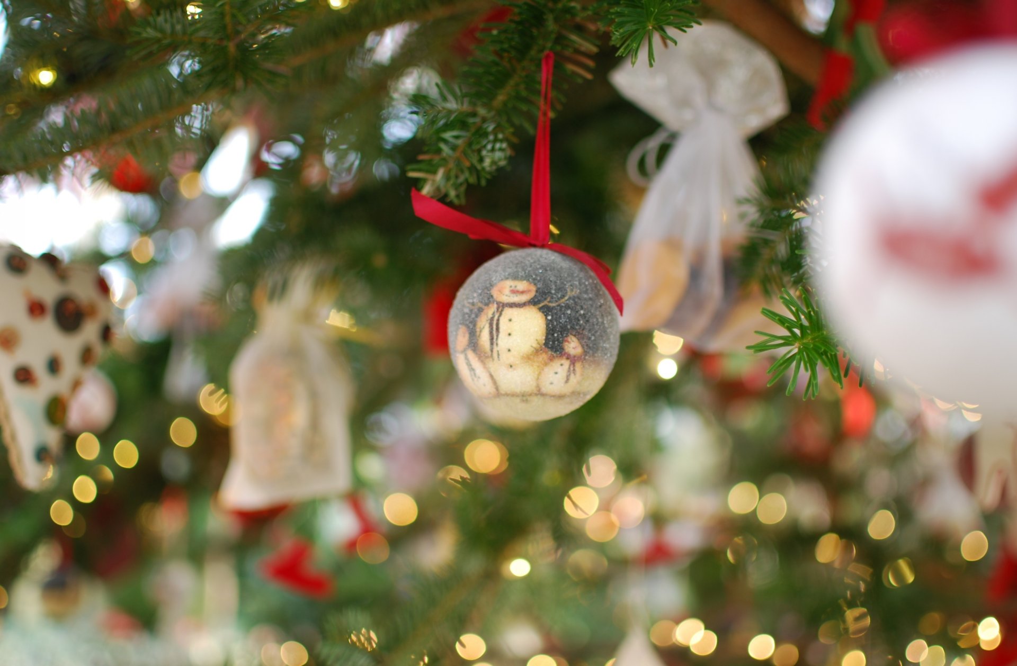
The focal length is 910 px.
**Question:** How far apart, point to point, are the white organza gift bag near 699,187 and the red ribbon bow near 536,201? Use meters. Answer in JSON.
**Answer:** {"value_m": 0.123}

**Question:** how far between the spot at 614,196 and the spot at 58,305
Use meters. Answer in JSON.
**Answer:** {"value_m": 0.368}

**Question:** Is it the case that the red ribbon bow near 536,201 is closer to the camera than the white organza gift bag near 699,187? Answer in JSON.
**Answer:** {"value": true}

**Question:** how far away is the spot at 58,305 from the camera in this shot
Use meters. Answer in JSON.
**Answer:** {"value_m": 0.518}

